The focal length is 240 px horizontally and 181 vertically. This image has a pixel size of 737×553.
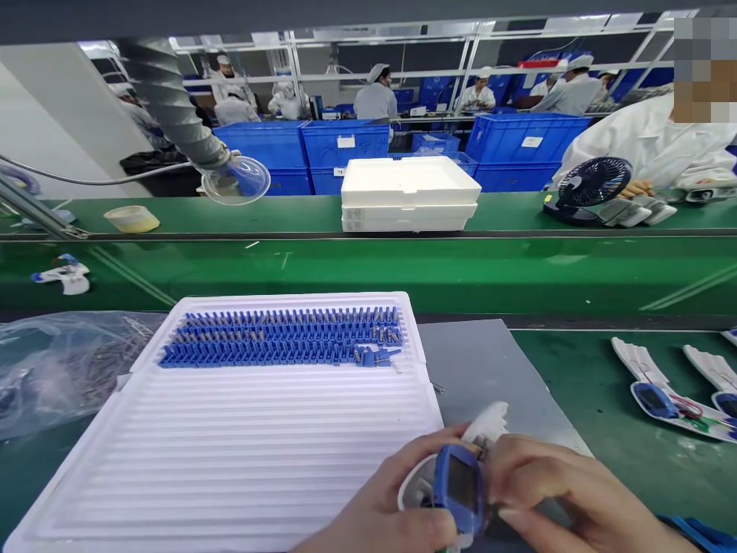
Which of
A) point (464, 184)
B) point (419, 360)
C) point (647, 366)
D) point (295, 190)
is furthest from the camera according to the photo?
point (295, 190)

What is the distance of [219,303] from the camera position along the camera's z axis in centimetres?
38.1

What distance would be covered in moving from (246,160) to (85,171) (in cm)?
178.7

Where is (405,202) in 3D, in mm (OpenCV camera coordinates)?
(90, -240, 590)

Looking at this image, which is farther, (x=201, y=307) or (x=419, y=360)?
(x=201, y=307)

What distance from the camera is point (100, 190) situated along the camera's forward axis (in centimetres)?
161.2

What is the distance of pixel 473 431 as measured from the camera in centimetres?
19.4

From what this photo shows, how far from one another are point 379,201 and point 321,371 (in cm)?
50.2

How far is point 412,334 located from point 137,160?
2.510 m

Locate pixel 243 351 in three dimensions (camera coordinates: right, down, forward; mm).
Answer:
(-179, 143, 329)

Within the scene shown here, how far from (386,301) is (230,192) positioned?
1.816 metres

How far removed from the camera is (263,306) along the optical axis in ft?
1.236

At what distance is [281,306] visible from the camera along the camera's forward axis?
1.239 ft

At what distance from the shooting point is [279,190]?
69.79 inches

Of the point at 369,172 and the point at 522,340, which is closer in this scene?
the point at 522,340

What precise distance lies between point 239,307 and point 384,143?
171.6cm

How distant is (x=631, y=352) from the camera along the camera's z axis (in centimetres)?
37.6

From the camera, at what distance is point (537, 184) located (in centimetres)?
187.5

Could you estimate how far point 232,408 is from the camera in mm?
283

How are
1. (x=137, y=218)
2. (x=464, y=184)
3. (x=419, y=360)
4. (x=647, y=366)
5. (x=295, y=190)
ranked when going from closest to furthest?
(x=419, y=360)
(x=647, y=366)
(x=464, y=184)
(x=137, y=218)
(x=295, y=190)

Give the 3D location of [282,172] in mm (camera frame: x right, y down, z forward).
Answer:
(-605, -965, 1653)

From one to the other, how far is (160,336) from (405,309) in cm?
37.6

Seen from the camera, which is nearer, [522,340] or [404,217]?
[522,340]
